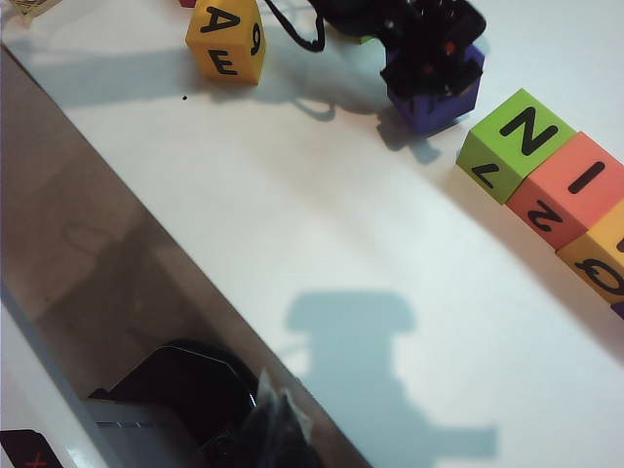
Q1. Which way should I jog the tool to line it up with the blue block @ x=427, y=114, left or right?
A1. Right

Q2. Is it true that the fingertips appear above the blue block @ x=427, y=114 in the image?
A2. No

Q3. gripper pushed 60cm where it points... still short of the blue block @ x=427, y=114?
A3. No

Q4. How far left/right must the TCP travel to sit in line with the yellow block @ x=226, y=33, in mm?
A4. 72mm left

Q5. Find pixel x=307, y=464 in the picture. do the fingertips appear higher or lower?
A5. Higher

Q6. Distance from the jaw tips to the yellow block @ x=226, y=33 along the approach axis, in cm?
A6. 32.9cm

